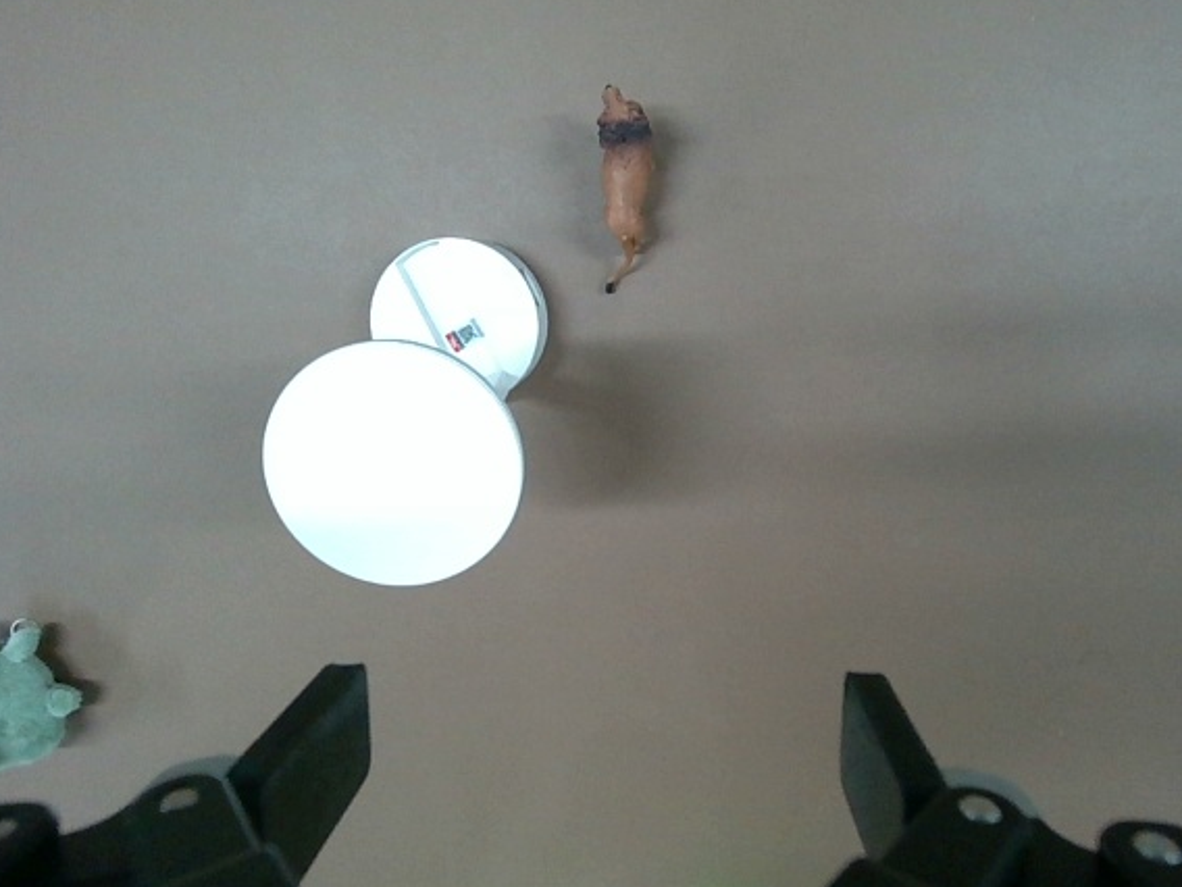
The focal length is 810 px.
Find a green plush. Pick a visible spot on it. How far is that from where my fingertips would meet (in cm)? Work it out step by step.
Where the fingertips would meet: pixel (607, 720), depth ≈ 16.4 cm
Green plush: pixel (17, 698), depth ≈ 63.0 cm
Forward = object depth - fingertip depth = 63.0 - 16.4 = 46.6 cm
Right of the fingertips ≈ -49.3 cm
Down from the fingertips ≈ 16.1 cm
Total distance = sqrt(forward^2 + right^2 + down^2) = sqrt(46.6^2 + (-49.3)^2 + 16.1^2) = 69.7 cm
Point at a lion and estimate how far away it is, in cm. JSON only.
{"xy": [625, 180], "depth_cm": 50.3}
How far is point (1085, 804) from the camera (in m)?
0.636
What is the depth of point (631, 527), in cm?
61.0
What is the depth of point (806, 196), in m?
0.557
